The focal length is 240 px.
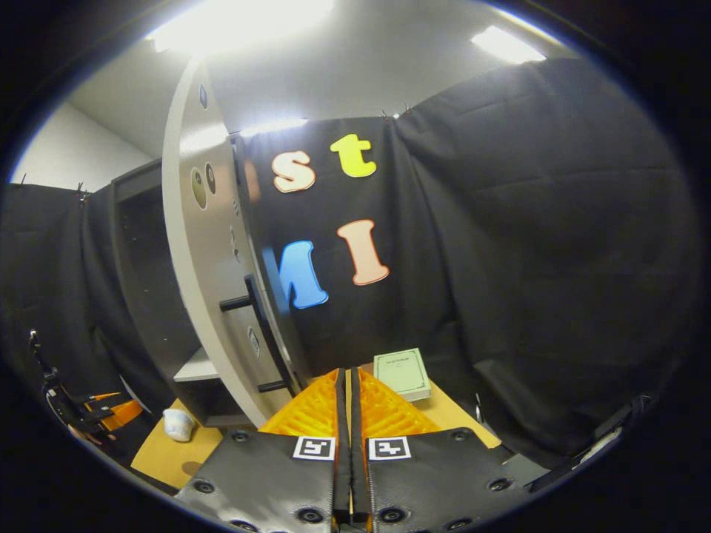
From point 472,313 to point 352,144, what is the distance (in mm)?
1099

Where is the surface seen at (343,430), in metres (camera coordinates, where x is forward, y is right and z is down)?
(0.071, -0.004, 0.072)

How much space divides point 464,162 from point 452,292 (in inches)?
25.20

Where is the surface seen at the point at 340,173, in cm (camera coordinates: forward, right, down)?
(106.5, -7.0, -51.3)

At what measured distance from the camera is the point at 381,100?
3.836ft

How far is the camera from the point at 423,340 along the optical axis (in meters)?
1.059

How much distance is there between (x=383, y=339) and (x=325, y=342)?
0.274 m

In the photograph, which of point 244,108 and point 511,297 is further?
point 244,108

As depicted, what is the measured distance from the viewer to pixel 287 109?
1.026 meters

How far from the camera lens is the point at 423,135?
982mm

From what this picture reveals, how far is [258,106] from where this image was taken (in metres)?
0.974

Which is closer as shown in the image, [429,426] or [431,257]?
[429,426]

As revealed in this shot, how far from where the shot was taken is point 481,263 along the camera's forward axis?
86.9 centimetres

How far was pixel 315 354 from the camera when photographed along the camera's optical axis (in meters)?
0.982

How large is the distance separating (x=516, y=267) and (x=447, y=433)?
0.872 meters

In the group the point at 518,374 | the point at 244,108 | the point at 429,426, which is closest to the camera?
the point at 429,426

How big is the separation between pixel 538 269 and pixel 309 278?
896 mm

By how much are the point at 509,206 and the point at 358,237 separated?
25.87 inches

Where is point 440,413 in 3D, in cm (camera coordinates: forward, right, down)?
(57.2, 27.2, 51.8)

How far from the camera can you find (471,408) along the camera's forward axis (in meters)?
0.939

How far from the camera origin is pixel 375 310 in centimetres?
105.8

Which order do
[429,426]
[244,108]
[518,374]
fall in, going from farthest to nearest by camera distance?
[244,108], [518,374], [429,426]

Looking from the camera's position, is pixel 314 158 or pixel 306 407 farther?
pixel 314 158
